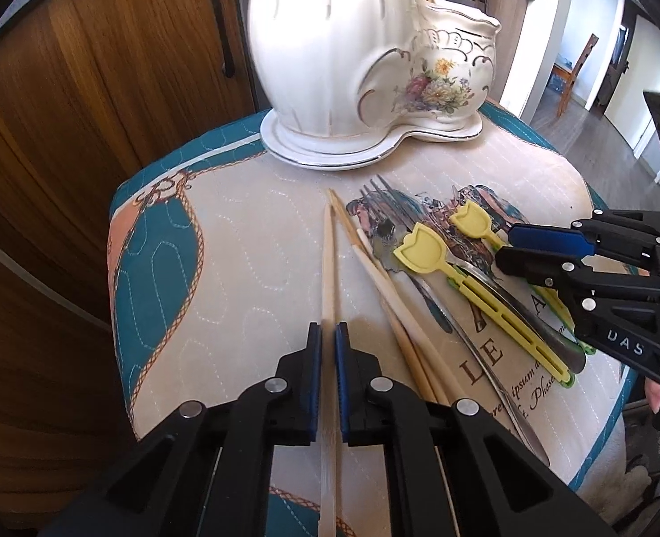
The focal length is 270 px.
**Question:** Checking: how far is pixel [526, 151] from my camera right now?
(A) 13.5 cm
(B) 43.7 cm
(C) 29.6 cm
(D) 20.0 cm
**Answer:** D

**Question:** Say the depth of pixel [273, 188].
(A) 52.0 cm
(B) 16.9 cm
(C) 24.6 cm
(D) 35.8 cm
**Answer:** B

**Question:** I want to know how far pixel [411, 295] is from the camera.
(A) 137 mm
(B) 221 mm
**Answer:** A

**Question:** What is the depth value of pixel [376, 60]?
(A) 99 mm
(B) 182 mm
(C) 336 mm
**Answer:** A

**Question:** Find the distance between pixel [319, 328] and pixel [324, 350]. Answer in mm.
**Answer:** 11 mm

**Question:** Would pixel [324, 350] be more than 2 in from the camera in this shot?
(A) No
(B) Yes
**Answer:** B

